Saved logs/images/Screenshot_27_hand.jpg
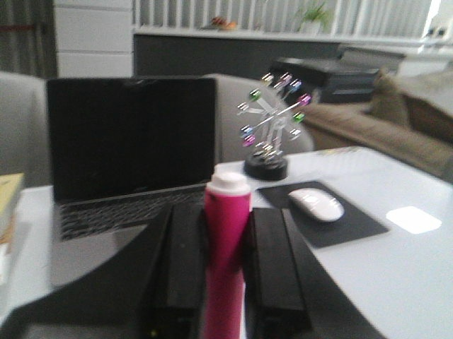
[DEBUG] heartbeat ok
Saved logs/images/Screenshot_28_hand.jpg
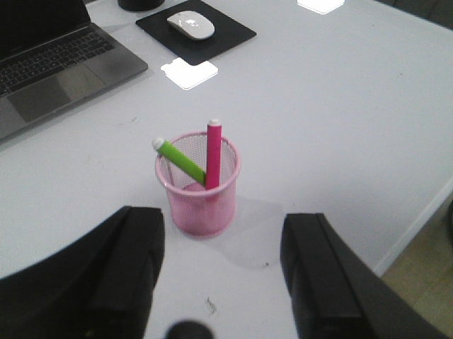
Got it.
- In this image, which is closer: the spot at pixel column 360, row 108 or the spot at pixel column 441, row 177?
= spot at pixel column 441, row 177
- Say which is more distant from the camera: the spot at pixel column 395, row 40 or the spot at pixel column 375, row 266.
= spot at pixel column 395, row 40
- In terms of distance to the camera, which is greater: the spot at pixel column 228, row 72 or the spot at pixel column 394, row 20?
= spot at pixel column 394, row 20
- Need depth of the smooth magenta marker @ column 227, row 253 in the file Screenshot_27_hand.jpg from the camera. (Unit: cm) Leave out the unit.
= 10.7
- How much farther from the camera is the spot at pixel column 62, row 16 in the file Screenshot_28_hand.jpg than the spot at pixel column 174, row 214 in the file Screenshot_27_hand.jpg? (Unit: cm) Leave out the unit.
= 56.5
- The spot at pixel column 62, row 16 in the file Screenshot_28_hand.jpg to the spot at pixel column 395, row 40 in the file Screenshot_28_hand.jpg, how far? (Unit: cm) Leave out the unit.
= 64.0
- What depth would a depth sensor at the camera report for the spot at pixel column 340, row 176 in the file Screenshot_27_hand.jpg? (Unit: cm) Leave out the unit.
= 81.1
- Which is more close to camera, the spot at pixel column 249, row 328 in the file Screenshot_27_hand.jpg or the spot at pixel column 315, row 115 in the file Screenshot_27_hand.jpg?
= spot at pixel column 249, row 328 in the file Screenshot_27_hand.jpg
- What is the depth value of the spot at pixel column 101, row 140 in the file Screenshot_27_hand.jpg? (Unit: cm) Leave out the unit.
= 60.7
